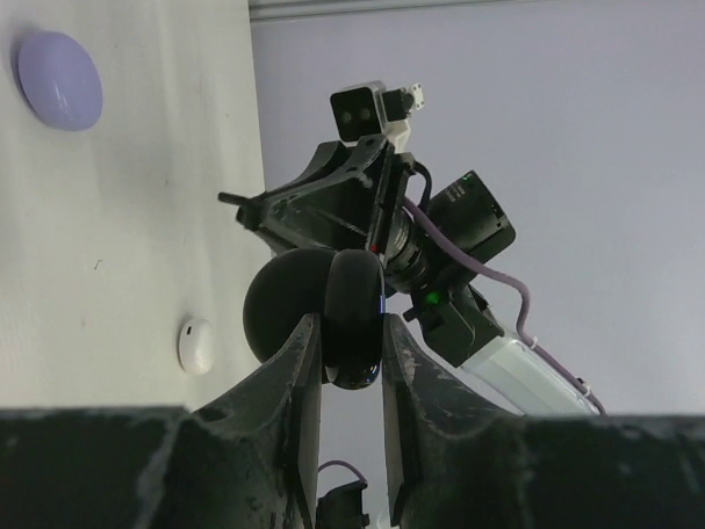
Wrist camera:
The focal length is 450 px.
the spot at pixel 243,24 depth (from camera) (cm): 69
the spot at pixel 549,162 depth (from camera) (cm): 81
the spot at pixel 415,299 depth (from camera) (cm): 40
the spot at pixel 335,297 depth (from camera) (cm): 14
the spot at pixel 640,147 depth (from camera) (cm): 80
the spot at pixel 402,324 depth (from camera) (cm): 13
